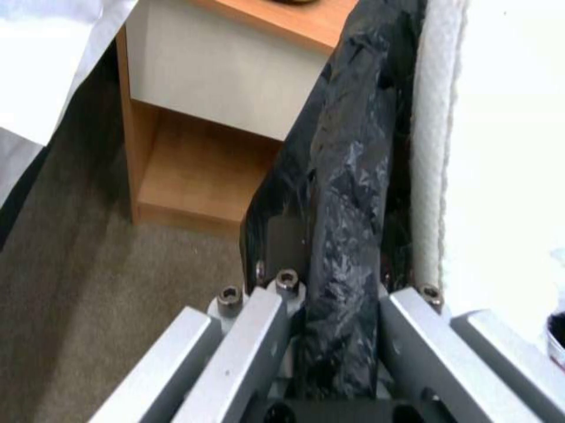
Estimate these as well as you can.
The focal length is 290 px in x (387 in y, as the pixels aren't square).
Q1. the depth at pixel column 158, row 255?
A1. 63.1 cm

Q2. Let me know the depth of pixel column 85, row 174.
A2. 65.7 cm

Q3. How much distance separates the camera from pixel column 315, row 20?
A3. 40.8 cm

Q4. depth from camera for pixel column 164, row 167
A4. 66.0 cm

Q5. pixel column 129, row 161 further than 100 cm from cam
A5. no

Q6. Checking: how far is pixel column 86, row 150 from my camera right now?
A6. 68.6 cm

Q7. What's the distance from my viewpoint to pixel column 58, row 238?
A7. 57.8 cm

